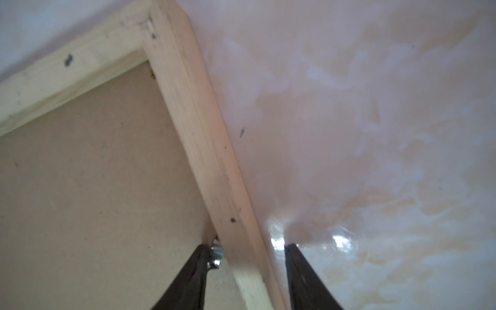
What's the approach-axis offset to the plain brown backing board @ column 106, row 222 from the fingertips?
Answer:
2.1 centimeters
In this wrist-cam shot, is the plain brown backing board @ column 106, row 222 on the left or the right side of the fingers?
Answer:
Left
